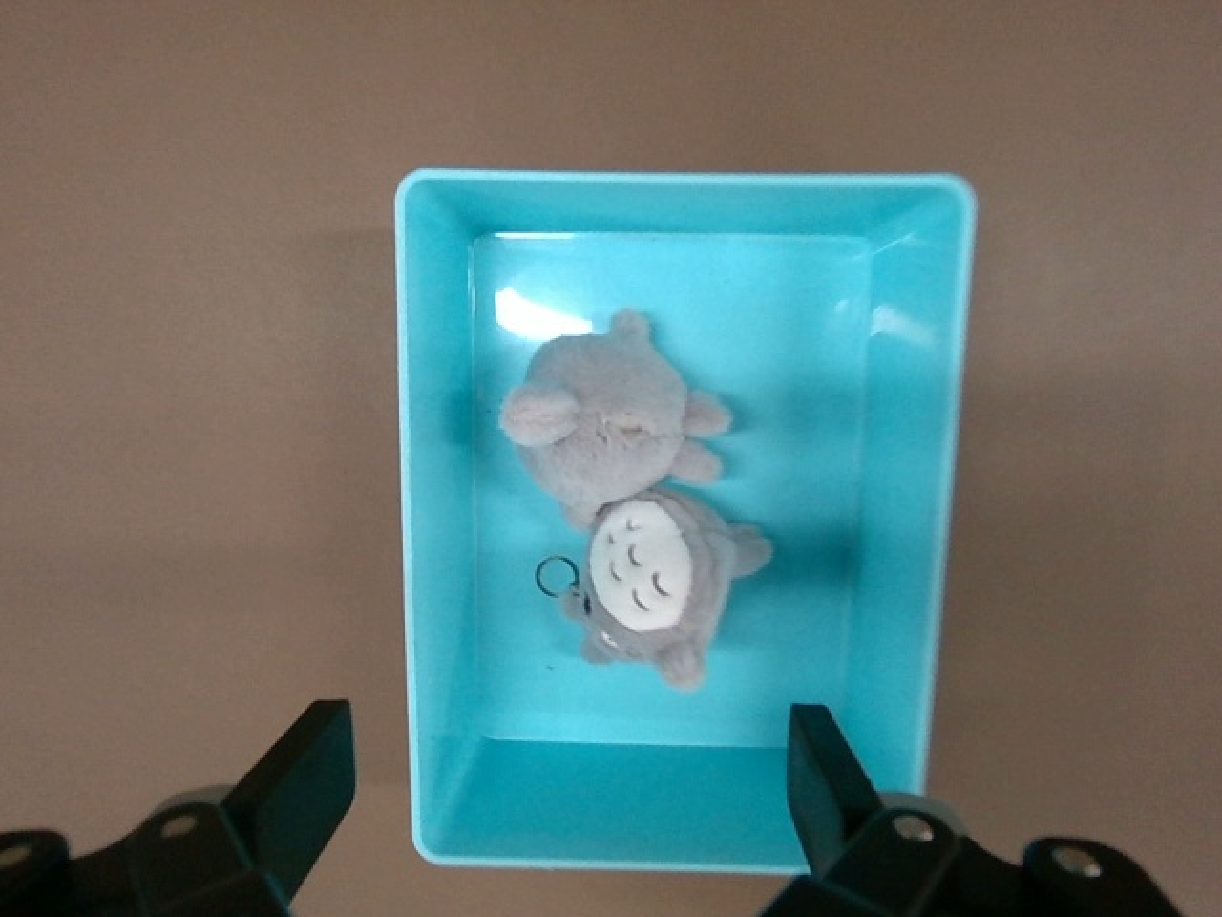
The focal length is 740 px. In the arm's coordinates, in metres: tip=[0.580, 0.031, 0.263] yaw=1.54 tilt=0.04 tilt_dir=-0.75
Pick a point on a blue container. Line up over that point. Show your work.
Blue container: at (804, 297)
Going straight down, the gripper lands at: (607, 541)
Offset right in the picture ~ 0.109 m
Offset up in the picture ~ 0.125 m
Picture right, in the arm's axes = (cos(yaw), sin(yaw)) = (cos(1.54), sin(1.54)) = (0.031, 1.000)
Picture up, in the arm's axes = (-sin(yaw), cos(yaw)) = (-1.000, 0.031)
Move = offset right * picture right + offset up * picture up = 0.109 * (0.031, 1.000) + 0.125 * (-1.000, 0.031) = (-0.122, 0.113) m
New position = tip + move = (0.580, 0.031) + (-0.122, 0.113) = (0.458, 0.144) m
Length of the move = sqrt((-0.122)**2 + 0.113**2) = 0.166 m
Already lined up (within 0.02 m)? 0.166 >= 0.02, so no
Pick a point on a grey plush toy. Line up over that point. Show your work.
Grey plush toy: at (663, 558)
Going straight down, the gripper lands at: (607, 541)
Offset right in the picture ~ 0.028 m
Offset up in the picture ~ -0.006 m
Picture right, in the arm's axes = (cos(yaw), sin(yaw)) = (cos(1.54), sin(1.54)) = (0.031, 1.000)
Picture up, in the arm's axes = (-sin(yaw), cos(yaw)) = (-1.000, 0.031)
Move = offset right * picture right + offset up * picture up = 0.028 * (0.031, 1.000) + (-0.006) * (-1.000, 0.031) = (0.007, 0.028) m
New position = tip + move = (0.580, 0.031) + (0.007, 0.028) = (0.587, 0.059) m
Length of the move = sqrt(0.007**2 + 0.028**2) = 0.029 m
Already lined up (within 0.02 m)? 0.029 >= 0.02, so no
